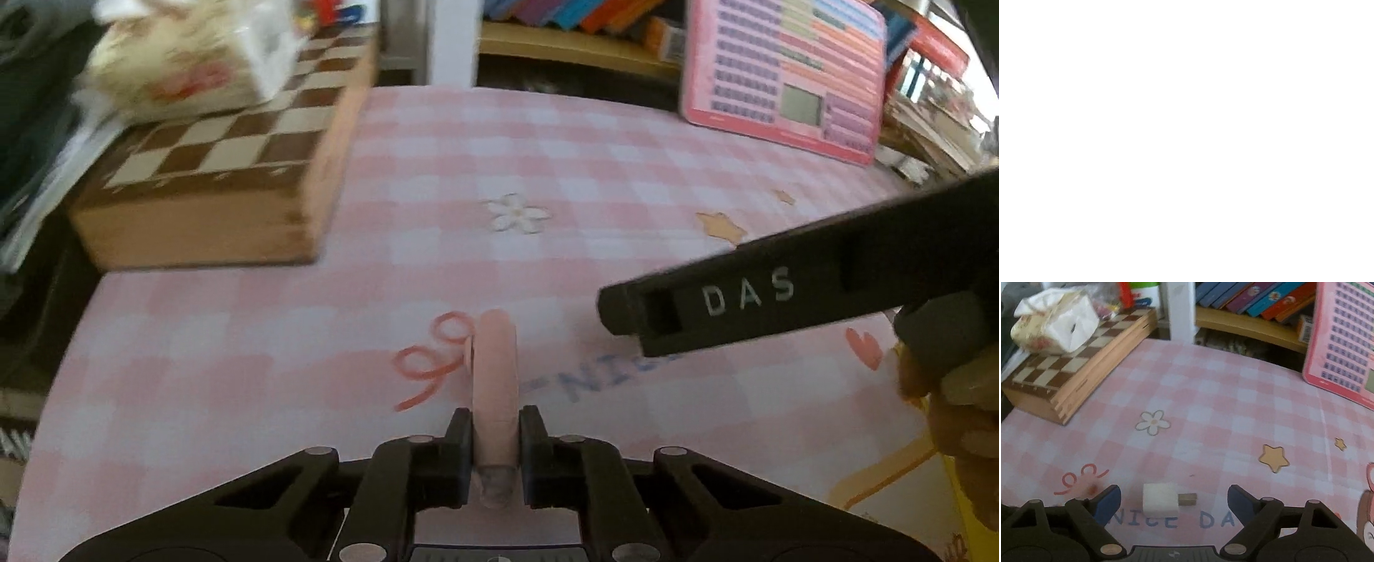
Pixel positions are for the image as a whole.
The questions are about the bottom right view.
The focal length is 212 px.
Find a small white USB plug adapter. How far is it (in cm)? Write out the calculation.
Position in the image: (1161, 502)
Endpoints: (1169, 483), (1169, 517)
Apparent span = 517 - 483 = 34 px
Actual span: about 2.8 cm
Distance = focal length * actual span / apparent span = 212 * 2.8 / 34 = 17.5 cm
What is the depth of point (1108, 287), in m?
0.326
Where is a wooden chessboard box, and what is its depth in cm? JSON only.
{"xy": [1081, 357], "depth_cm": 25.6}
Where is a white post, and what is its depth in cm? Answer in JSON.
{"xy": [1180, 295], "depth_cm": 28.3}
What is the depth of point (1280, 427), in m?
0.231
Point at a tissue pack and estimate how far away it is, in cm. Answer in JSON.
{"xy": [1055, 323], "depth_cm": 21.8}
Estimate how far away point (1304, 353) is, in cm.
28.8
